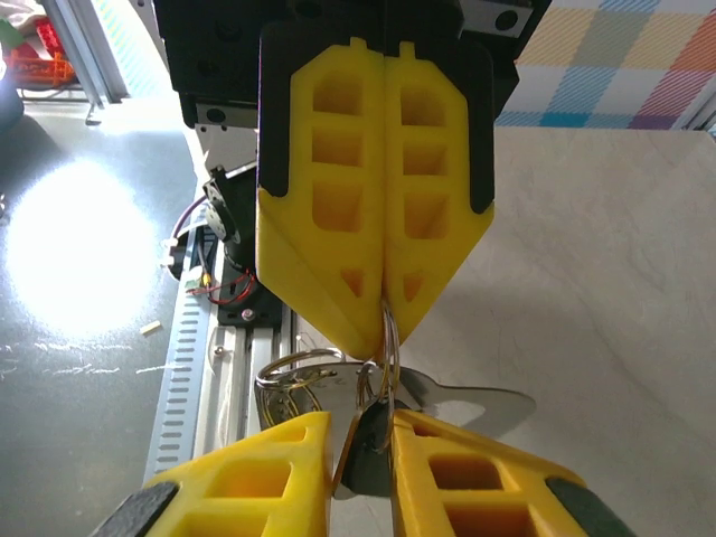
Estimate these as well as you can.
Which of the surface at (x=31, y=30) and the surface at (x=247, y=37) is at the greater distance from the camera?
The surface at (x=31, y=30).
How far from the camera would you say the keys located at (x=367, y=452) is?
93 mm.
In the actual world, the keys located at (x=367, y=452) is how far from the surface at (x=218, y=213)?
357 mm.
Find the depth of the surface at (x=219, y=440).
417 mm.
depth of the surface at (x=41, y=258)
513 mm.
